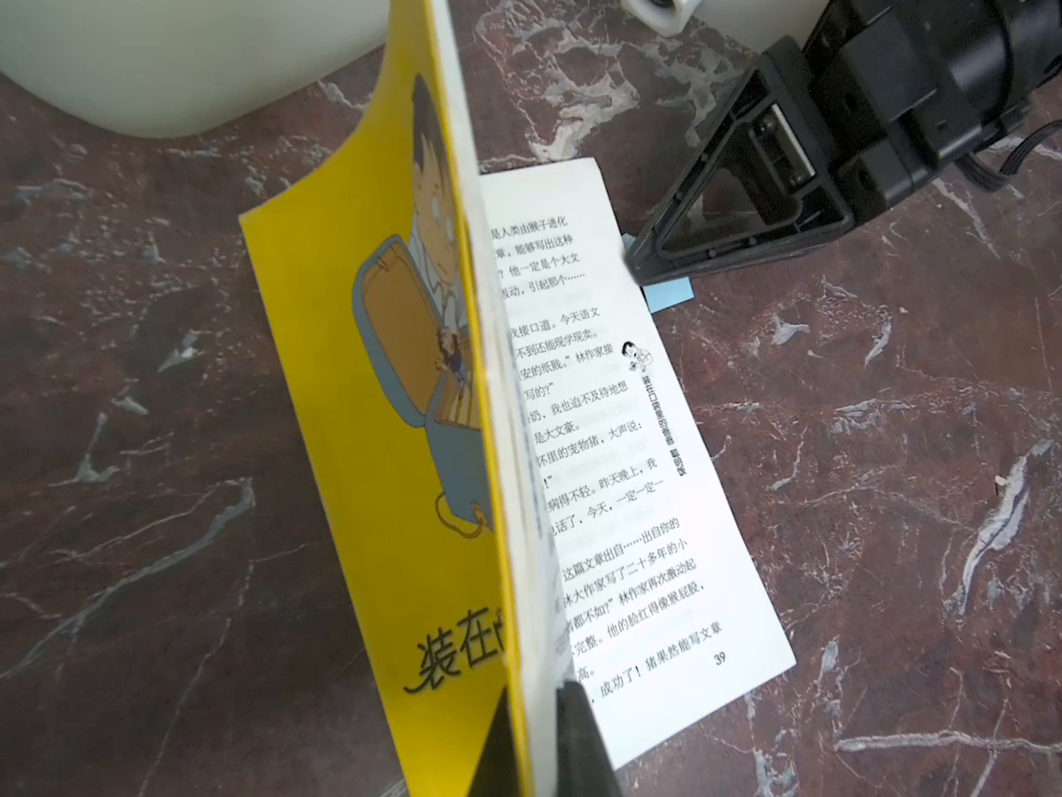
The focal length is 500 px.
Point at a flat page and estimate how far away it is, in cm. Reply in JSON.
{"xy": [638, 516], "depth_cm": 20.1}
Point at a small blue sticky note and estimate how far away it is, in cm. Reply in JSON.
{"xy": [669, 293], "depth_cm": 23.0}
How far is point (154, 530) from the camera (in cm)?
15.7
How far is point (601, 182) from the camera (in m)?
0.23
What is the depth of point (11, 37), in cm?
13.8
